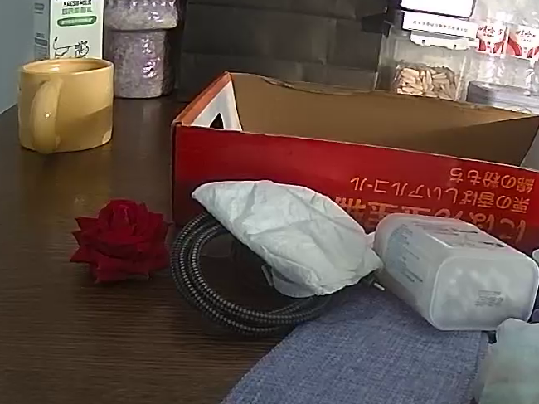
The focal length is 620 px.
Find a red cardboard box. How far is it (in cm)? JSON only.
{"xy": [514, 173], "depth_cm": 39.7}
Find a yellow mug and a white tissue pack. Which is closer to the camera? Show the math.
Yellow mug: pixel (63, 95), depth ≈ 50.2 cm
White tissue pack: pixel (463, 279), depth ≈ 29.9 cm
Depths: 29.9 < 50.2
Closer to the camera: white tissue pack
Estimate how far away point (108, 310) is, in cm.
31.2
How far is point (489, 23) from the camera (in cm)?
83.4
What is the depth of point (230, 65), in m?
0.753
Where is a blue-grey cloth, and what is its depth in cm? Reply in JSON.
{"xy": [367, 376], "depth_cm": 27.1}
